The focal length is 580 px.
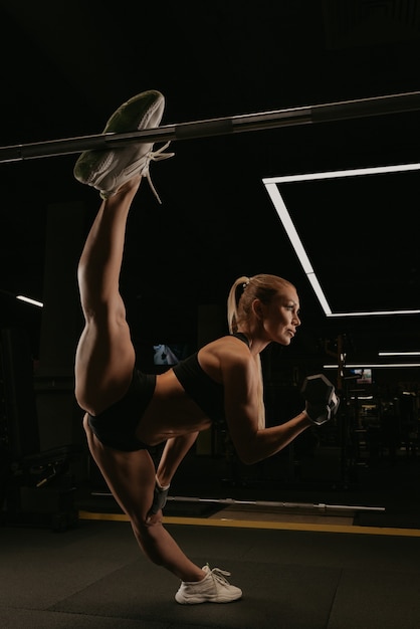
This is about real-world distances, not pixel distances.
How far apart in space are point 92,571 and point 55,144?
2369 mm

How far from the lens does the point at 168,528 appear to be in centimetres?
435

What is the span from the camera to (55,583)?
2887mm

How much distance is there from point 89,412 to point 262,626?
114cm

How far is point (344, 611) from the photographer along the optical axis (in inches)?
97.9

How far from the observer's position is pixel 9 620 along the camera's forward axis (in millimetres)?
2342

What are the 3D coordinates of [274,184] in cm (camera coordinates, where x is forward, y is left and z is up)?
(518, -58, 116)

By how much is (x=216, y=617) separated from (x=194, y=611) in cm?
11

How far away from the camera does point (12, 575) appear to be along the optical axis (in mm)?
3033

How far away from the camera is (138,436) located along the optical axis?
6.30 ft

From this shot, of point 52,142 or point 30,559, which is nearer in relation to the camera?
point 52,142

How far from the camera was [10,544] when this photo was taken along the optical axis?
3.79m

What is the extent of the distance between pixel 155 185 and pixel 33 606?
371cm

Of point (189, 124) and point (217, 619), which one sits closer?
point (189, 124)

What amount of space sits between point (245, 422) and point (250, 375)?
0.15 metres

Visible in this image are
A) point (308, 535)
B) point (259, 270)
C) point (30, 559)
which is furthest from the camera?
point (259, 270)

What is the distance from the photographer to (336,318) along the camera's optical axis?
39.7 feet

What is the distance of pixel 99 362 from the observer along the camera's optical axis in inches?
68.9

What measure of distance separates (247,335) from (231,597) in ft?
4.12

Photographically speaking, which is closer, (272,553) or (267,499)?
(272,553)

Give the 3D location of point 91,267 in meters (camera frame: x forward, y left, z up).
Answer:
(1.74, 0.35, 0.14)

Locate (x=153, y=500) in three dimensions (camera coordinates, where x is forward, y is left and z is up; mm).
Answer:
(2070, 203, -665)

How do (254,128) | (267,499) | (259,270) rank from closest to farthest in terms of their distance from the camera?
(254,128) → (267,499) → (259,270)
